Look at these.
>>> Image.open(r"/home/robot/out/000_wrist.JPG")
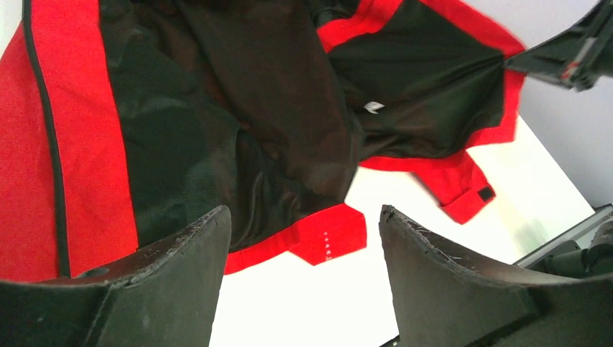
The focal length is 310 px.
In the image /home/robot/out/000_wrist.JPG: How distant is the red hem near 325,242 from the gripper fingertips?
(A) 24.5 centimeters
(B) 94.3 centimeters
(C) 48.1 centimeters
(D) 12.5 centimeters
A
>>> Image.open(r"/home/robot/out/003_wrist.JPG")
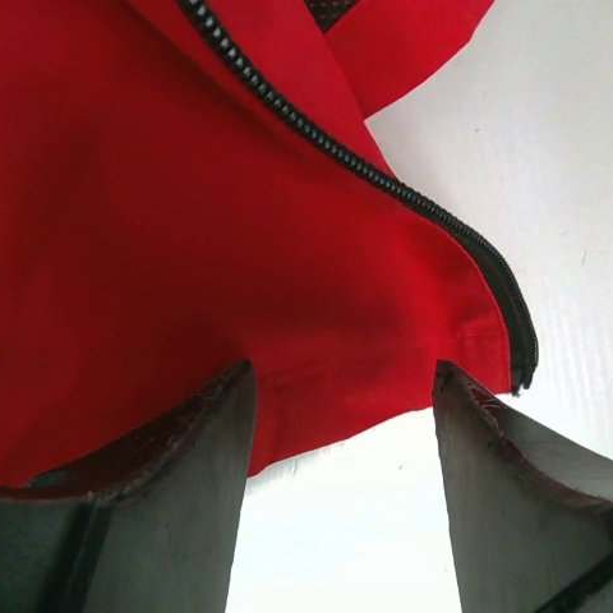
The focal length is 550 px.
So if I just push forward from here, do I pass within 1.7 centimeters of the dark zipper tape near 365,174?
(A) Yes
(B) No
B
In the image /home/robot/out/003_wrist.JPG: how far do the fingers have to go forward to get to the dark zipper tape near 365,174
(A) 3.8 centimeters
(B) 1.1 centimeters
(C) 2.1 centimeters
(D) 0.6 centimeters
A
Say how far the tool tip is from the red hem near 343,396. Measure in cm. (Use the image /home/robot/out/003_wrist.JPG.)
1.3 centimeters
